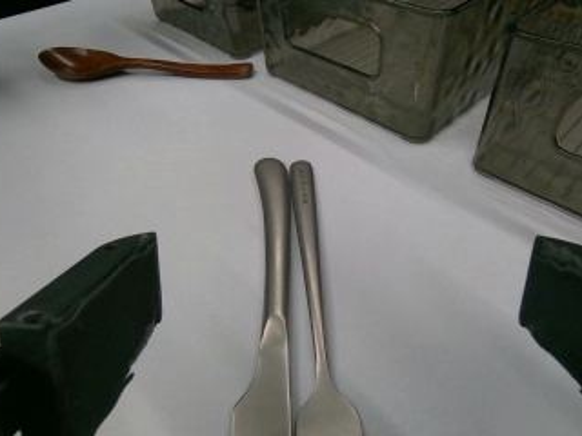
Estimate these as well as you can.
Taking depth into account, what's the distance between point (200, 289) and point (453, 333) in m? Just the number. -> 0.108
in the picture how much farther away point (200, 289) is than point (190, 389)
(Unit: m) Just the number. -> 0.030
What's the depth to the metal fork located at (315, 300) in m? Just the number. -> 0.165
